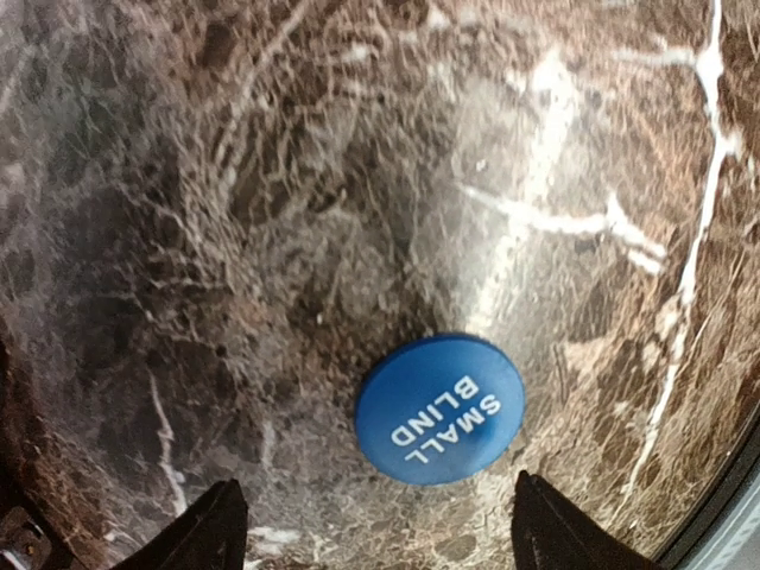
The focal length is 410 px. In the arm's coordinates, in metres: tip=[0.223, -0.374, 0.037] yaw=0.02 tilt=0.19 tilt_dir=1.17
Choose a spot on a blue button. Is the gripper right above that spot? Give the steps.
Blue button: at (442, 404)
Going straight down, the gripper lands at: (374, 464)
Gap right in the image ~ 0.019 m
Gap up in the image ~ 0.019 m
Image right, in the arm's axes = (cos(yaw), sin(yaw)) = (cos(0.02), sin(0.02)) = (1.000, 0.020)
Image up, in the arm's axes = (-sin(yaw), cos(yaw)) = (-0.020, 1.000)
Move = gap right * image right + gap up * image up = 0.019 * (1.000, 0.020) + 0.019 * (-0.020, 1.000) = (0.019, 0.019) m
New position = tip + move = (0.223, -0.374) + (0.019, 0.019) = (0.242, -0.355) m
Length of the move = sqrt(0.019**2 + 0.019**2) = 0.027 m
Lined up (within 0.02 m)? 0.027 >= 0.02, so no
